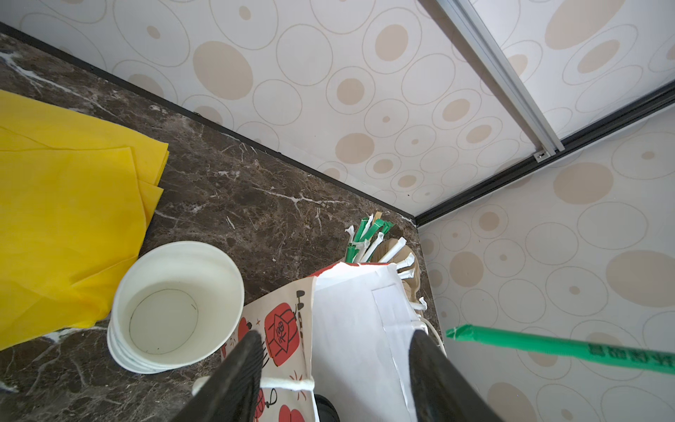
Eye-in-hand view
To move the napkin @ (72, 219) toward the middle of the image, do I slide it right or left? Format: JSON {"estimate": "right"}
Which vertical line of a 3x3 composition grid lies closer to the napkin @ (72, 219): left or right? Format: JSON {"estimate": "left"}
